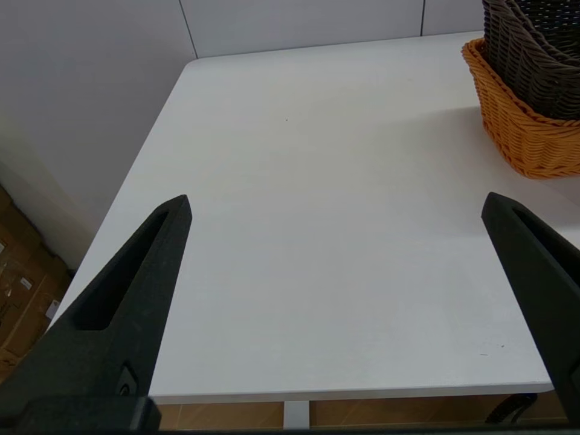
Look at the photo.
Comparing the spot at pixel x=365, y=260 with the spot at pixel x=12, y=26, the nearer to the camera is the spot at pixel x=365, y=260.
The distance from the camera to the spot at pixel x=73, y=262 is 1208 mm.
The camera sees the orange-tan basket at x=579, y=144 at a depth of 333 mm.
Between the spot at pixel x=57, y=359 and the spot at pixel x=278, y=46, the nearer to the camera turns out to be the spot at pixel x=57, y=359.
